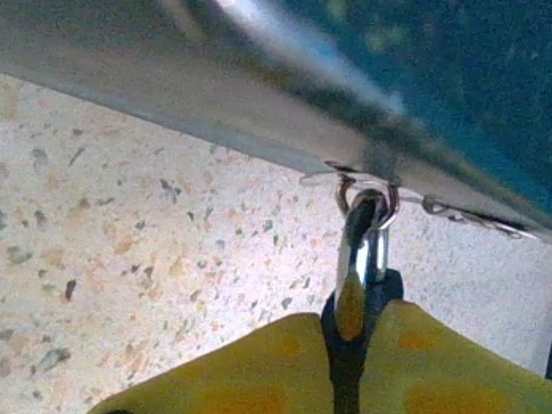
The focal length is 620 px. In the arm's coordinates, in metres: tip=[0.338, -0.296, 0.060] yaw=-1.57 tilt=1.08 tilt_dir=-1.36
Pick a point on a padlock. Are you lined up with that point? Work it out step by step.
Padlock: pixel (365, 271)
Spot straight below the gripper: (124, 267)
Offset right in the image ≈ -0.002 m
Offset up in the image ≈ 0.014 m
Image right, in the arm's axes = (cos(yaw), sin(yaw)) = (cos(-1.57), sin(-1.57)) = (0.001, -1.000)
Image up, in the arm's axes = (-sin(yaw), cos(yaw)) = (1.000, 0.001)
Move = offset right · image right + offset up · image up = -0.002 · (0.001, -1.000) + 0.014 · (1.000, 0.001) = (0.014, 0.002) m
Target = tip + move = (0.338, -0.296) + (0.014, 0.002) = (0.352, -0.294) m
Distance to move = √(0.014² + 0.002²) = 0.014 m
Lined up (within 0.02 m)? 0.014 < 0.02, so yes
